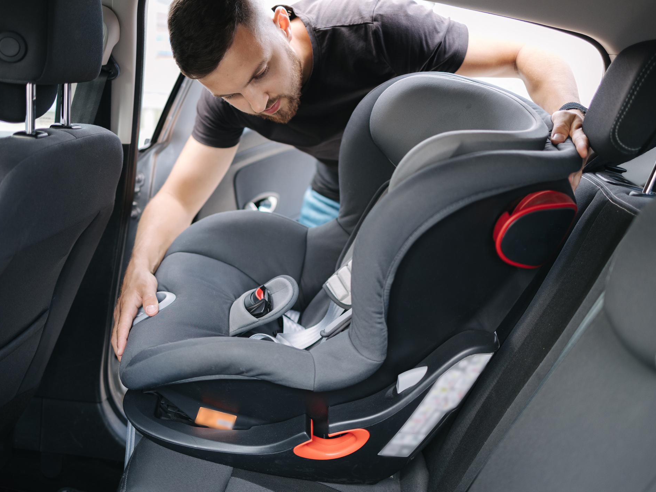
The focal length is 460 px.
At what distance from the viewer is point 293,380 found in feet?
2.64

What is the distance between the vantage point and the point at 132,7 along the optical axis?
3.93 ft

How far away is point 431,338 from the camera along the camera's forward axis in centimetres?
83

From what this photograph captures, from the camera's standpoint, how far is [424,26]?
1.36m

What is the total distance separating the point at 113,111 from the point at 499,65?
44.4 inches

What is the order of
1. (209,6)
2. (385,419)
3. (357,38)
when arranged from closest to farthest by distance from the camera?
(385,419) < (209,6) < (357,38)

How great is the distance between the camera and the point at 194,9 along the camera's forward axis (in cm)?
109

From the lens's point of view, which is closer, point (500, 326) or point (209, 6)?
point (500, 326)

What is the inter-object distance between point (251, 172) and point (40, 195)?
1.40 metres

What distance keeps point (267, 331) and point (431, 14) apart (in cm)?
106

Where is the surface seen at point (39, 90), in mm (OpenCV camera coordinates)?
(-536, -289, 848)

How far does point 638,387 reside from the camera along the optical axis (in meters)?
0.61

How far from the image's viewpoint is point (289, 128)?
152 centimetres

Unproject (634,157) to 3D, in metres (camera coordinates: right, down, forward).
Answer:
(0.52, -0.15, 0.79)

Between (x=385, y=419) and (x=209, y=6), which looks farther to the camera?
(x=209, y=6)

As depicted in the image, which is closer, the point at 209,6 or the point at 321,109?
the point at 209,6

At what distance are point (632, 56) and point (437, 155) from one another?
326mm

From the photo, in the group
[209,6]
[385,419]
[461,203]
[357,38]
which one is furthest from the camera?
[357,38]

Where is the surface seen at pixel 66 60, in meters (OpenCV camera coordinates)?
(-0.46, -0.32, 0.80)

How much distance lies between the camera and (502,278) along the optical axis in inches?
31.2

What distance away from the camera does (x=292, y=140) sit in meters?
1.56

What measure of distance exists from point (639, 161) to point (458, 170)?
2.02 feet

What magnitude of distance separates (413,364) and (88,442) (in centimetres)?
120
